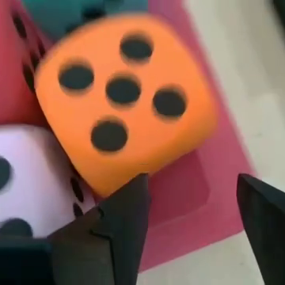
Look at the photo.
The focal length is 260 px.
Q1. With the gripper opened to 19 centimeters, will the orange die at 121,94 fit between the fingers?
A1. yes

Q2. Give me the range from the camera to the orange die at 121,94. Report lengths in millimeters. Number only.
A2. 123

